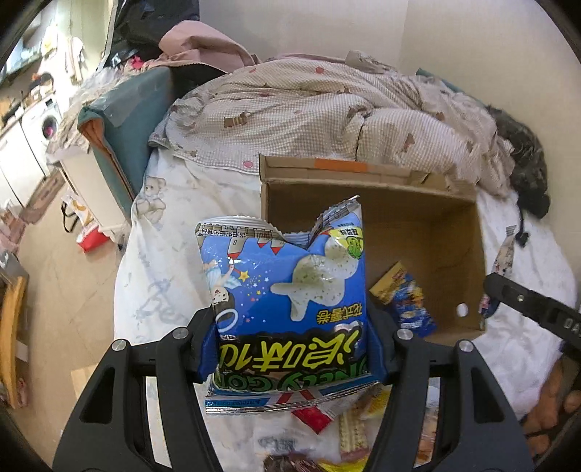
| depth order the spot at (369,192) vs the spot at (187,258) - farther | The spot at (187,258). |
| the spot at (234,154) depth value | 480 mm. |
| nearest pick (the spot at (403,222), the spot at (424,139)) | The spot at (403,222). |
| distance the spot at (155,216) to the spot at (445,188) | 508 mm. |
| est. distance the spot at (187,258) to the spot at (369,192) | 271 mm. |
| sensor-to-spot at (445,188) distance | 293 mm. |
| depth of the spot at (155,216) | 363 mm. |
